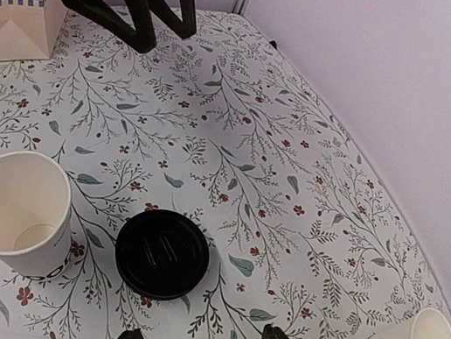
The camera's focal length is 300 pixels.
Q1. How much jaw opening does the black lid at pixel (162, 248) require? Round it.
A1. 9 centimetres

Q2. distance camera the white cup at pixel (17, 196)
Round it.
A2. 24 centimetres

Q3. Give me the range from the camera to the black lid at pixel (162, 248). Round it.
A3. 29 centimetres

